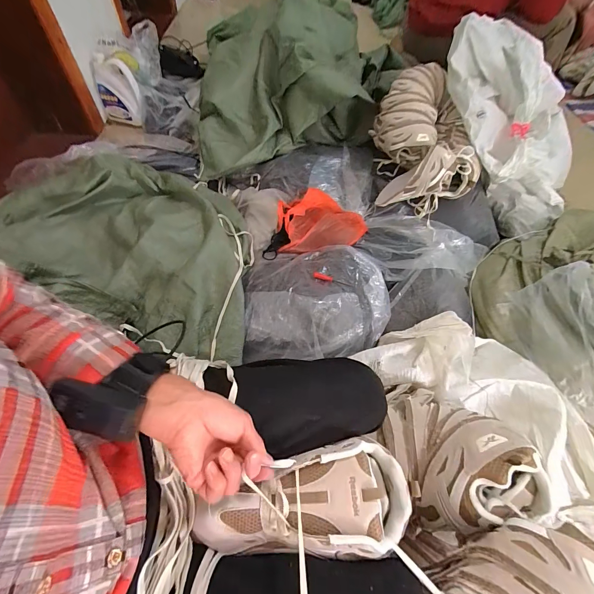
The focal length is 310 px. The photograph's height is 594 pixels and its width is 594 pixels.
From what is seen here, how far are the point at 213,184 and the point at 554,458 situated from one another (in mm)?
1145

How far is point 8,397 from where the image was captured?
16.1cm

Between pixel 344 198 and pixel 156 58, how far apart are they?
40.79 inches

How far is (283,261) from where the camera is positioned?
0.850m

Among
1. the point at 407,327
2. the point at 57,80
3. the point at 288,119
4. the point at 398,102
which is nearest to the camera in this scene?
the point at 407,327

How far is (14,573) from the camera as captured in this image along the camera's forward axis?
15.4cm

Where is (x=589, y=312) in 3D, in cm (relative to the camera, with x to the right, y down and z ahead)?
(68.8, 3.7, 72.6)

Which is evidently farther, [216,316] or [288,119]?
[288,119]

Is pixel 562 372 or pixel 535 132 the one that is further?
pixel 535 132

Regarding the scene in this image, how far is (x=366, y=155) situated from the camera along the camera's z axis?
3.784 ft

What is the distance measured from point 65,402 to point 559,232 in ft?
3.971

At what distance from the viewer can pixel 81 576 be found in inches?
8.52

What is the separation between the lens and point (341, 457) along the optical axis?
13.83 inches

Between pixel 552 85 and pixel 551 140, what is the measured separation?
0.241 m

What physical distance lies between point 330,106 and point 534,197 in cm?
74.3

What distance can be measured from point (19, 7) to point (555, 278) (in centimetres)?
183.1

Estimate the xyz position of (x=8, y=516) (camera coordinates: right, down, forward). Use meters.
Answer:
(-0.142, 0.108, 0.151)

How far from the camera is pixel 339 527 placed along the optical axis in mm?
316

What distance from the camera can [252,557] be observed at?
334mm

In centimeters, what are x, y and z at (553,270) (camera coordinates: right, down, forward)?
(70.2, -7.1, 84.4)

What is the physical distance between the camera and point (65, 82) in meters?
1.159

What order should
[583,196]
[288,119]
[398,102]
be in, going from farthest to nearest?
[583,196], [288,119], [398,102]

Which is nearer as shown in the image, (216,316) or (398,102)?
(216,316)
